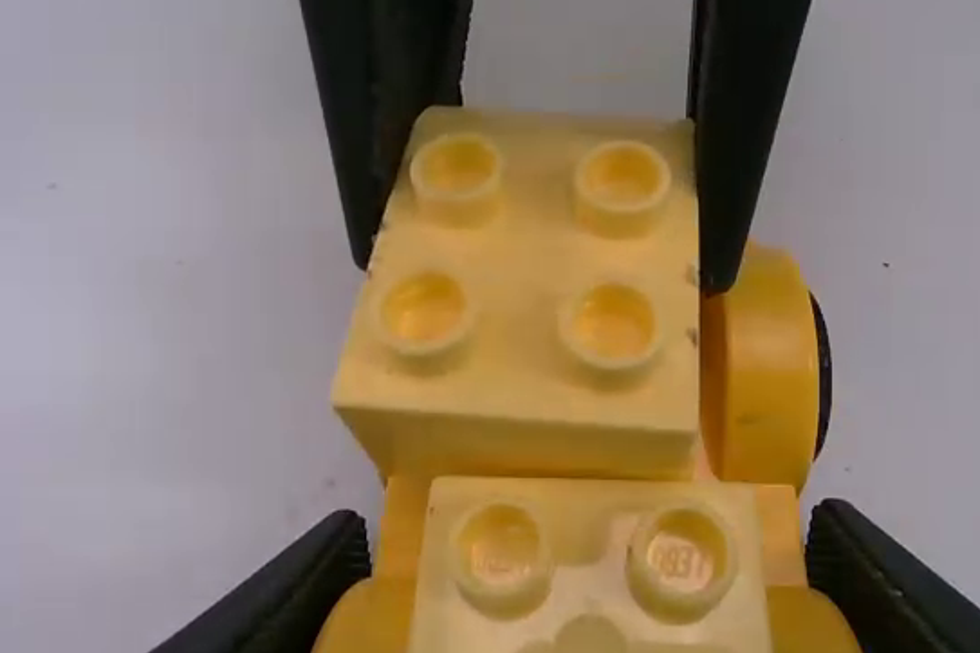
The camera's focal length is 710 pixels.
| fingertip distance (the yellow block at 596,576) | 0.032 metres |
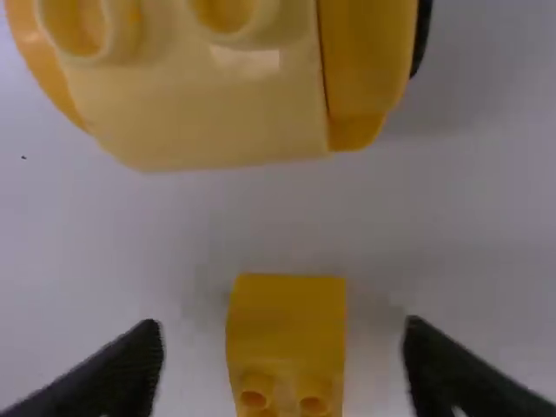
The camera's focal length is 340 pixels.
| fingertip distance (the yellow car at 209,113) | 0.071 metres |
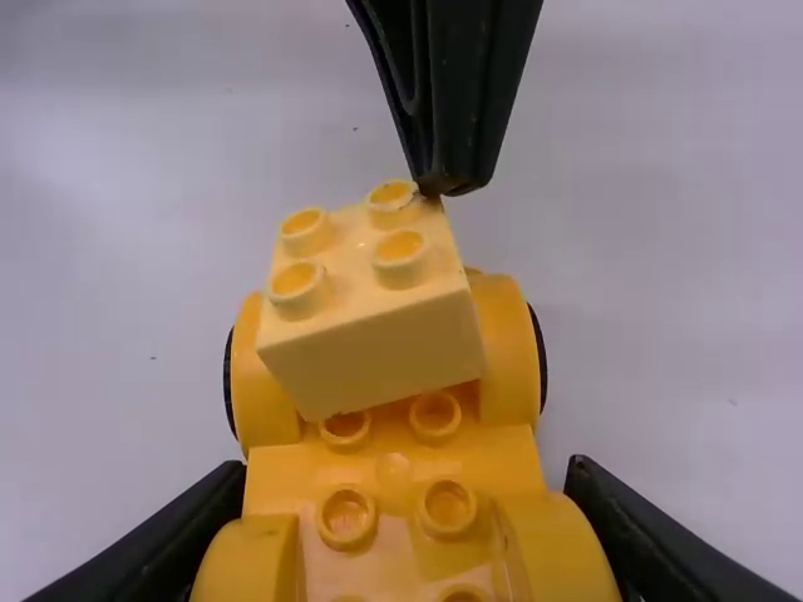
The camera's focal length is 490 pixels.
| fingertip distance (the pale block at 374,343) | 0.036 metres |
